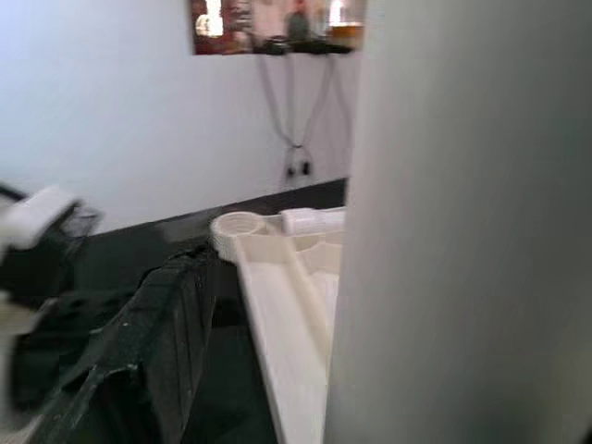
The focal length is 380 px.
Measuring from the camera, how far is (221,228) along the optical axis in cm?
42.8

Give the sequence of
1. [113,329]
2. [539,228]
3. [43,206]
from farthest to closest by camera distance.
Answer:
[43,206] > [113,329] > [539,228]

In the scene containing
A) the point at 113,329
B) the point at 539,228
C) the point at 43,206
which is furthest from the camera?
the point at 43,206

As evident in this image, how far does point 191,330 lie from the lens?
7.7cm

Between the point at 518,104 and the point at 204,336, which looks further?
the point at 204,336

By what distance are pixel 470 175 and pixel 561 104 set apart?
0.02m

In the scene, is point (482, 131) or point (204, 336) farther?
point (204, 336)

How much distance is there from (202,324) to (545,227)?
0.230 ft

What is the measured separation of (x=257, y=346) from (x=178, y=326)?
25.6cm

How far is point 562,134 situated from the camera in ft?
0.18

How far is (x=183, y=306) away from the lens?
7.6 centimetres

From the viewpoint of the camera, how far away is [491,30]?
53 millimetres

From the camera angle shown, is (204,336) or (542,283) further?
(204,336)

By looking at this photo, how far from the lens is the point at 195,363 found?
7.9cm

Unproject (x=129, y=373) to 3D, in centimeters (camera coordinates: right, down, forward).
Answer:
(-2.7, 2.4, 6.0)

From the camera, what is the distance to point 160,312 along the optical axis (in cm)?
7.1

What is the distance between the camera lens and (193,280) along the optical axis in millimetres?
85

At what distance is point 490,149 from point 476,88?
20mm

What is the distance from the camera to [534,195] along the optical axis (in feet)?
0.13

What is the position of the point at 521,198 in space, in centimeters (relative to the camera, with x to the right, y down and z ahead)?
(2.4, -0.3, 4.1)

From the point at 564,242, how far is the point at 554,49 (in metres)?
0.03

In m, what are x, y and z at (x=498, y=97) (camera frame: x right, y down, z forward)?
(0.029, -0.018, 0.055)
